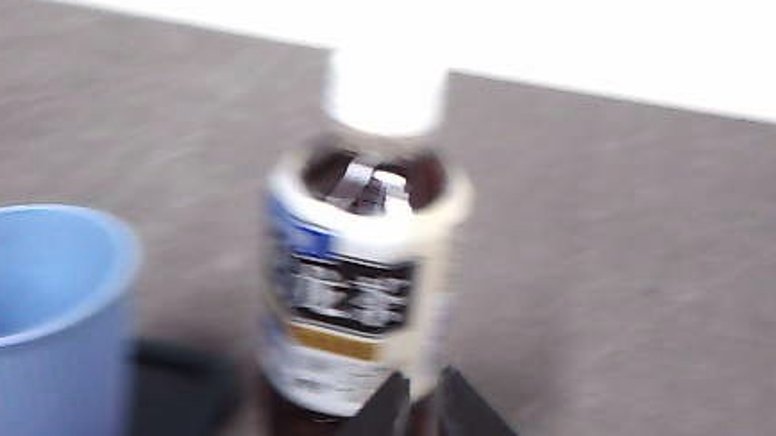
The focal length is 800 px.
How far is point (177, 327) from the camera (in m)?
0.424
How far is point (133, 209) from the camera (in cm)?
51.0
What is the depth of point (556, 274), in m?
0.495
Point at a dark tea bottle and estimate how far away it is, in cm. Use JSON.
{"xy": [367, 206], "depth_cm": 22.3}
